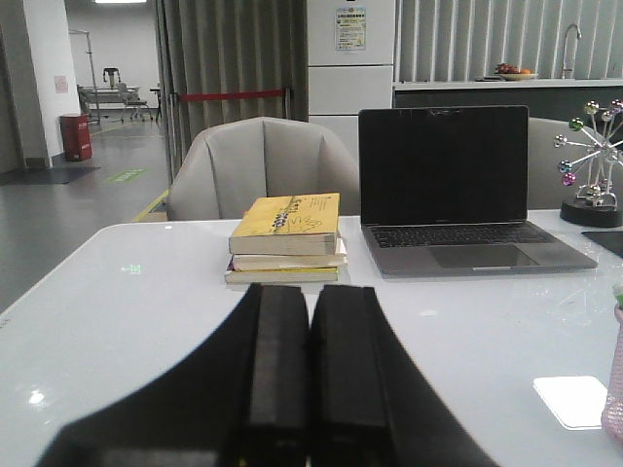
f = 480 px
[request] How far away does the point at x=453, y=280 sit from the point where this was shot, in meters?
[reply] Close to 0.648 m.
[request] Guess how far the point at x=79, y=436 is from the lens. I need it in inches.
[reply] It's 2.4 in away.
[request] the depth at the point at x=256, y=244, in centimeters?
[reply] It's about 65.0 cm away.
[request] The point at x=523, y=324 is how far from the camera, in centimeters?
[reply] Around 53.4 cm.
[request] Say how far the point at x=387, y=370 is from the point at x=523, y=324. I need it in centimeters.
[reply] Roughly 51.0 cm.
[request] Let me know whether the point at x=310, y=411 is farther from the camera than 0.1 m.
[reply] Nope.
